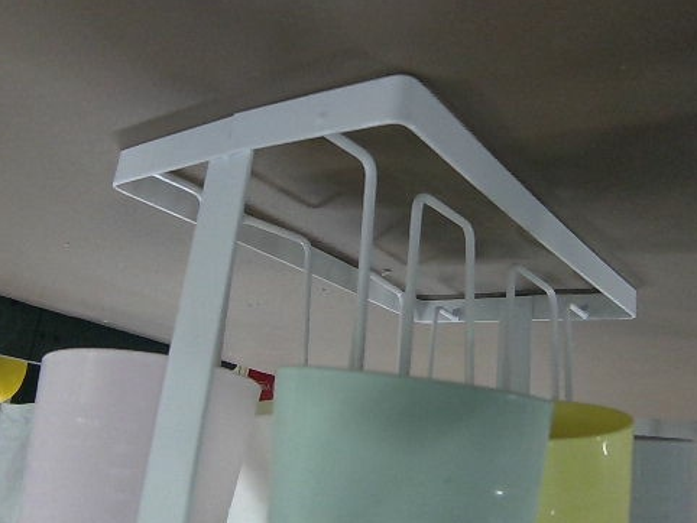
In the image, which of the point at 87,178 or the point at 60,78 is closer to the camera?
the point at 60,78

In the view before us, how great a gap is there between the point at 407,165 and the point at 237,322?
1.201 feet

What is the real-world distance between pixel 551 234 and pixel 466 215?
3.6 centimetres

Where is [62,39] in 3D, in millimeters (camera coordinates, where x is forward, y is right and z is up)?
(185, -79, 62)

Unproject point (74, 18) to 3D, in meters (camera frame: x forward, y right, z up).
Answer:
(0.174, -0.072, 0.064)

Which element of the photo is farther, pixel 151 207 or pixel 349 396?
pixel 151 207

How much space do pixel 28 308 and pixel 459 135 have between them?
530 millimetres

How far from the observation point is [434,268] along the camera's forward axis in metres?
0.349

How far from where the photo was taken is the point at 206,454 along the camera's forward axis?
0.212 metres

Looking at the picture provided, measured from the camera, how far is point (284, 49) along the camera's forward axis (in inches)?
6.94

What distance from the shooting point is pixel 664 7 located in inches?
5.62

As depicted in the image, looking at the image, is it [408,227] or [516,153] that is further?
[408,227]

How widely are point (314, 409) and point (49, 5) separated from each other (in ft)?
0.400

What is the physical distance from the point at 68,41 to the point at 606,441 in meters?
0.199

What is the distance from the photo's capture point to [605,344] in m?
0.477

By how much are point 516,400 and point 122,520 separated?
122mm

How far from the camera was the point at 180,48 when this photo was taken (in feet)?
0.600

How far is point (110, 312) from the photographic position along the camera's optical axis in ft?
1.964

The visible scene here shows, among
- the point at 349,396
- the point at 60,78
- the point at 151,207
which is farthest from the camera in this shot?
the point at 151,207

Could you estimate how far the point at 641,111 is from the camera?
0.602ft

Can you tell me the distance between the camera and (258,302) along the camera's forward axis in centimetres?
48.6

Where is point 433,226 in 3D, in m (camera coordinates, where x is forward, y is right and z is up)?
(0.291, 0.037, 0.015)

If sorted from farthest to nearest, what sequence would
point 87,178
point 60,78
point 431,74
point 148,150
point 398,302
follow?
1. point 398,302
2. point 87,178
3. point 148,150
4. point 60,78
5. point 431,74
